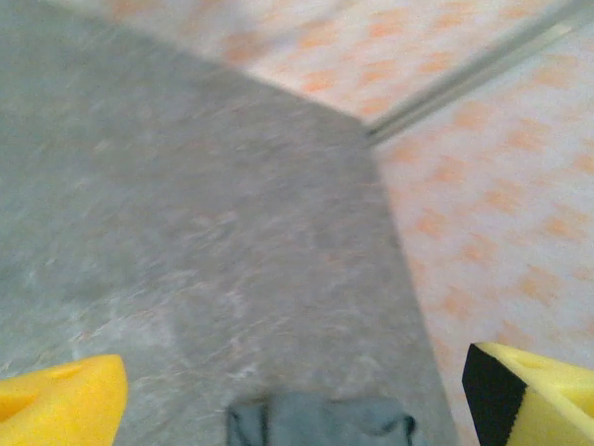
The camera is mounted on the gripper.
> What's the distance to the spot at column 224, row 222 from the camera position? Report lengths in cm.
40.5 cm
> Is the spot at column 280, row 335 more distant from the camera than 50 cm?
no
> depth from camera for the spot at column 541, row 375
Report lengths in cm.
7.3 cm
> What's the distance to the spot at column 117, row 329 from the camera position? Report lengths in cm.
29.6 cm
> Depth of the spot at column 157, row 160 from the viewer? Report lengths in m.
0.374 m
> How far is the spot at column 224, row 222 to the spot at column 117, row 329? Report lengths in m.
0.151 m
